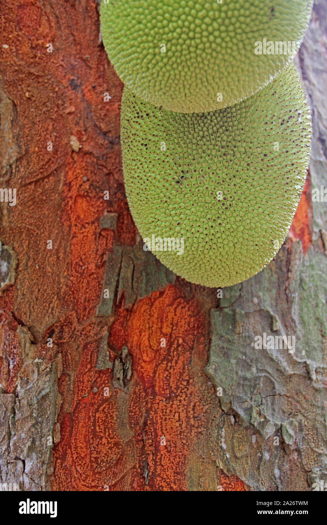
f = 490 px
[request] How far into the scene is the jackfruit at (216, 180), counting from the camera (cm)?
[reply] Roughly 57.6 cm from the viewpoint.
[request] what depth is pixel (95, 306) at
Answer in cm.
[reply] Maybe 66.4 cm.
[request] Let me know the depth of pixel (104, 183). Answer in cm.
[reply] I'd estimate 68.1 cm.
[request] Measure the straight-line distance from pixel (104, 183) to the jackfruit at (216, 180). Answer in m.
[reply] Approximately 0.180 m.
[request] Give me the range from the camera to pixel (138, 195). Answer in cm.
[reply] Looks like 62.1 cm.
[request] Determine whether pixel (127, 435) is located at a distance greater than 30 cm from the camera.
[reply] yes
